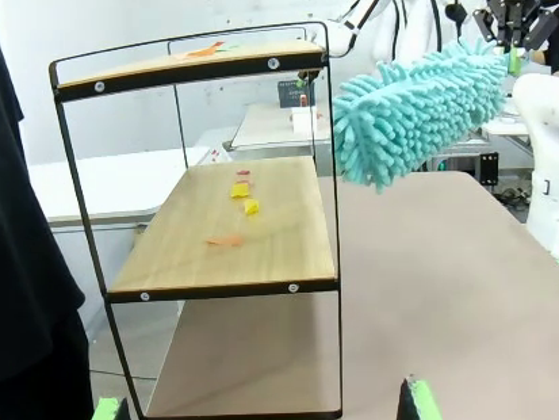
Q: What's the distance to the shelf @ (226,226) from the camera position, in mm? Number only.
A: 515
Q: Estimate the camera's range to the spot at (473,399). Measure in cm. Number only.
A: 45.2
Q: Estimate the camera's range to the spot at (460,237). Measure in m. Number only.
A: 0.813
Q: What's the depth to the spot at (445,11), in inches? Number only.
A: 87.7
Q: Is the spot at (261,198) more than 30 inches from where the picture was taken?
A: No
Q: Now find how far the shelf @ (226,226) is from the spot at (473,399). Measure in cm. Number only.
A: 31.8
